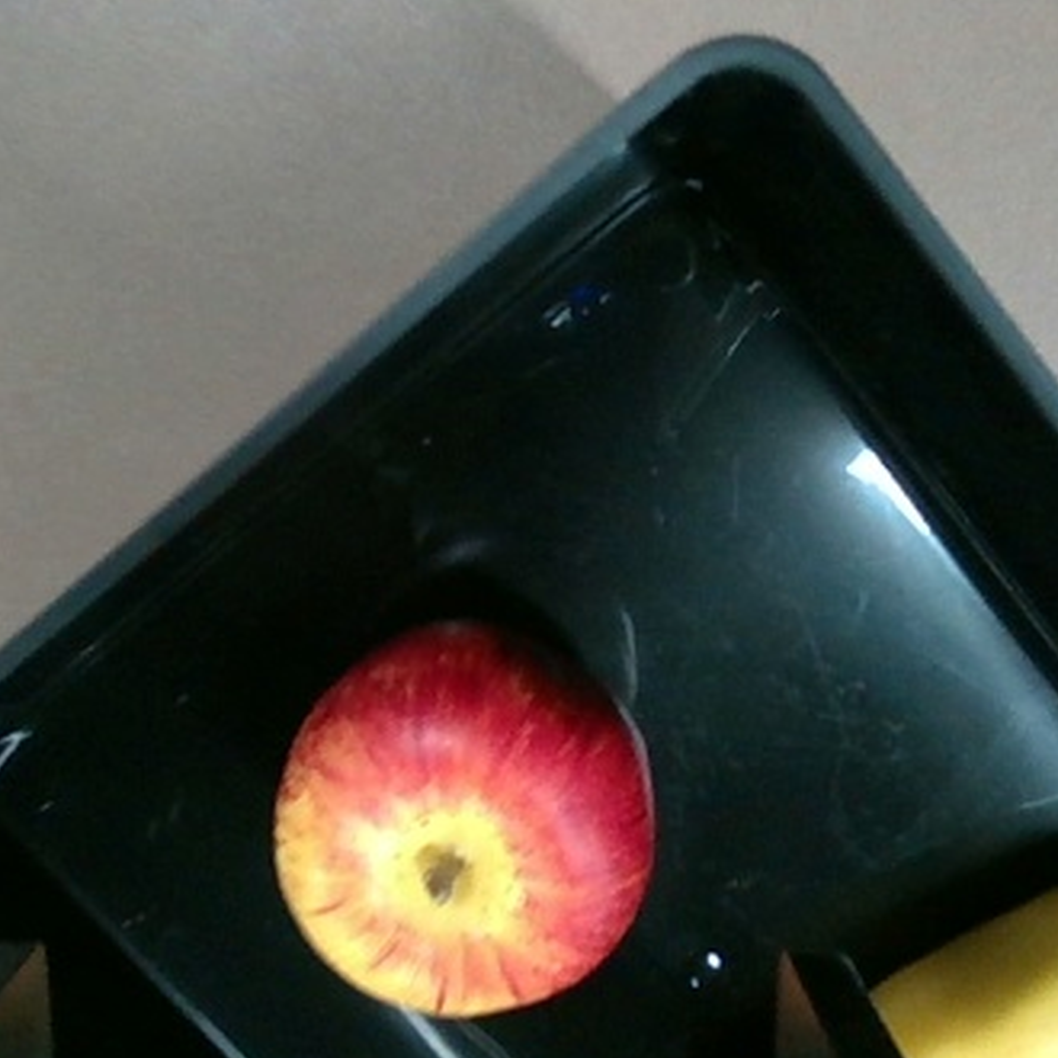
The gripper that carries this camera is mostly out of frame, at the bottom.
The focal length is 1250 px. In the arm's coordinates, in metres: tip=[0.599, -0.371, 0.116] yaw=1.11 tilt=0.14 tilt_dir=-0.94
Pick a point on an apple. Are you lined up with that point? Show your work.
Apple: at (463, 809)
Spot straight below the gripper: (455, 825)
Error right in the picture ~ 0.001 m
Error up in the picture ~ 0.003 m
Picture right, in the arm's axes = (cos(yaw), sin(yaw)) = (cos(1.11), sin(1.11)) = (0.445, 0.896)
Picture up, in the arm's axes = (-sin(yaw), cos(yaw)) = (-0.896, 0.445)
Move = error right * picture right + error up * picture up = 0.001 * (0.445, 0.896) + 0.003 * (-0.896, 0.445) = (-0.002, 0.002) m
Goal = tip + move = (0.599, -0.371) + (-0.002, 0.002) = (0.597, -0.369) m
Distance to move = sqrt((-0.002)**2 + 0.002**2) = 0.003 m
Lined up (within 0.02 m)? 0.003 < 0.02, so yes
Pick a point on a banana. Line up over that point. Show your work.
Banana: at (1040, 1014)
Spot straight below the gripper: (455, 825)
Error right in the picture ~ 0.118 m
Error up in the picture ~ -0.056 m
Picture right, in the arm's axes = (cos(yaw), sin(yaw)) = (cos(1.11), sin(1.11)) = (0.445, 0.896)
Picture up, in the arm's axes = (-sin(yaw), cos(yaw)) = (-0.896, 0.445)
Move = error right * picture right + error up * picture up = 0.118 * (0.445, 0.896) + (-0.056) * (-0.896, 0.445) = (0.103, 0.081) m
Goal = tip + move = (0.599, -0.371) + (0.103, 0.081) = (0.702, -0.290) m
Distance to move = sqrt(0.103**2 + 0.081**2) = 0.131 m
Lined up already (within 0.02 m)? 0.131 >= 0.02, so no
